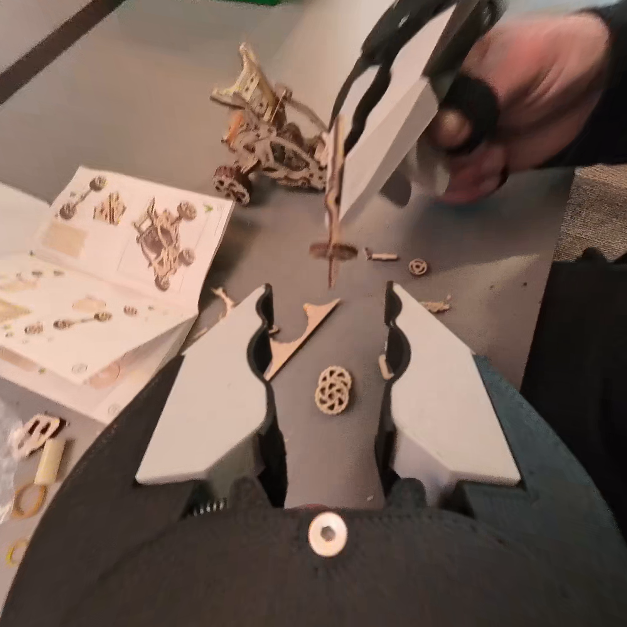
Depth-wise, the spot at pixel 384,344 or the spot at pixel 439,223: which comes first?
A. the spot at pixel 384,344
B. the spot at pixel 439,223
A
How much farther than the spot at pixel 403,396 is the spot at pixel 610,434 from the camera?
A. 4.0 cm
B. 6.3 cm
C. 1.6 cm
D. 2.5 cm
B
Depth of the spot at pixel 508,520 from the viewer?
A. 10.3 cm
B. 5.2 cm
B
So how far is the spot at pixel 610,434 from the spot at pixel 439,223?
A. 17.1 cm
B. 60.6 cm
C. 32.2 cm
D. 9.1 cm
A
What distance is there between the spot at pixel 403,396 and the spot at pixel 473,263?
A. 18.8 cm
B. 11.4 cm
A
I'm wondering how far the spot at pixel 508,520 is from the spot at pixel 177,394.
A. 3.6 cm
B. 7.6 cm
B
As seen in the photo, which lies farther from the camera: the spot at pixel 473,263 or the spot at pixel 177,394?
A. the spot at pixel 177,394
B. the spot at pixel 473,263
B
